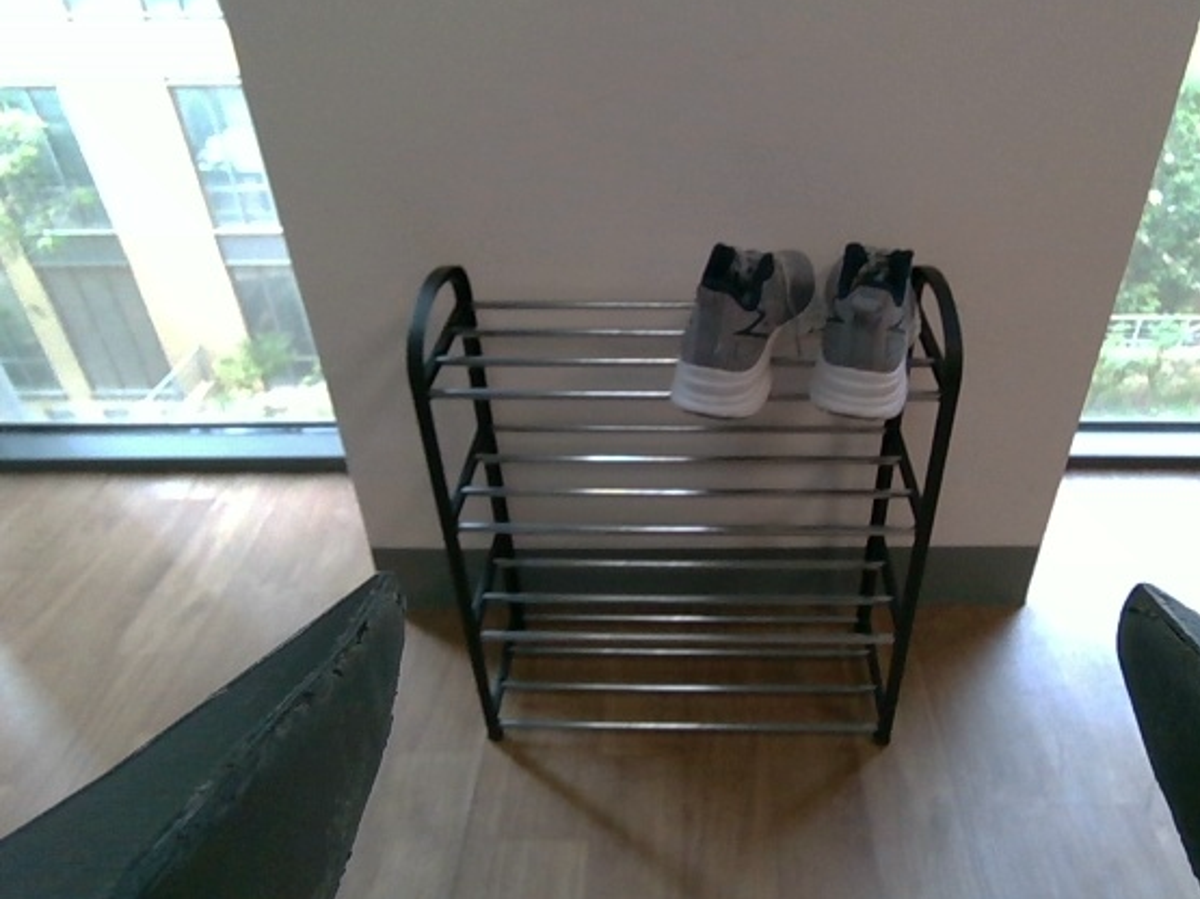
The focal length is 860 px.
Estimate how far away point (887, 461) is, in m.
0.946
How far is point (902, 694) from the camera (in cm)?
106.5
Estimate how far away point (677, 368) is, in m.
0.808
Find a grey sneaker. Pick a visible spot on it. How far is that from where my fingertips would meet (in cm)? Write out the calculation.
Where the fingertips would meet: pixel (759, 605), depth ≈ 10.0 cm
Grey sneaker: pixel (751, 292), depth ≈ 73.3 cm
Forward = object depth - fingertip depth = 73.3 - 10.0 = 63.3 cm
Right of the fingertips ≈ 4.2 cm
Down from the fingertips ≈ -12.4 cm
Distance = √(forward² + right² + down²) = √(63.3² + 4.2² + (-12.4)²) = 64.6 cm
